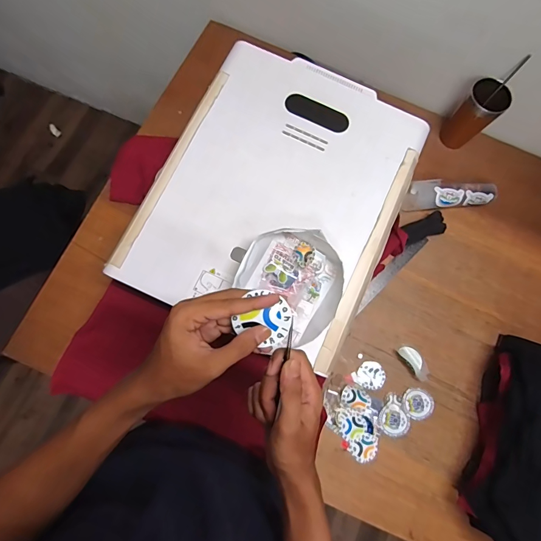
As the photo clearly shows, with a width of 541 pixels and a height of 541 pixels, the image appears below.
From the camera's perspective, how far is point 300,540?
1.179ft

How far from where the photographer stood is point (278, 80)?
660 millimetres

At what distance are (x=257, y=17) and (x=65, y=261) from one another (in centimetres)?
75.2

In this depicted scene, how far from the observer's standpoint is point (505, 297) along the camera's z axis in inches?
30.43

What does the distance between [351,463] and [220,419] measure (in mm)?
267

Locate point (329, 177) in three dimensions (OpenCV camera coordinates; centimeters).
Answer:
(10.4, -16.3, 63.0)

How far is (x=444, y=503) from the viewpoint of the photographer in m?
0.686

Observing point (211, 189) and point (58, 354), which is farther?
point (58, 354)

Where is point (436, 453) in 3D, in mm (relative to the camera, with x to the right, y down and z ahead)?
(325, 359, 705)

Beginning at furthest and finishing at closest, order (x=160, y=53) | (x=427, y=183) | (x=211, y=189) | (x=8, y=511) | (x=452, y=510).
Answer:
(x=160, y=53), (x=427, y=183), (x=452, y=510), (x=211, y=189), (x=8, y=511)

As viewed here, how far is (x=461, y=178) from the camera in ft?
2.768

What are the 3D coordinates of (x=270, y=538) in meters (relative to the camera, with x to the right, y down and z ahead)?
(0.000, 0.297, 0.399)

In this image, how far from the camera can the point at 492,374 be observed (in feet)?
2.406

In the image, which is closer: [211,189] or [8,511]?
[8,511]

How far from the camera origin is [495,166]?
848mm

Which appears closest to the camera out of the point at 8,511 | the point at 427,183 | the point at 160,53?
the point at 8,511

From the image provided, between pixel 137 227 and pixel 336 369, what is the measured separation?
464 mm

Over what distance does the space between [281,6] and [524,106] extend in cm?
71.3

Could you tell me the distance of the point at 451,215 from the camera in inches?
31.84

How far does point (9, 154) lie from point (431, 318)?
1.829 meters

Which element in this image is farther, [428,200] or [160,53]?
[160,53]

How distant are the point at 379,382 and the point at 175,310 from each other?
531mm

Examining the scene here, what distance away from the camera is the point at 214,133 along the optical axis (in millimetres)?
636
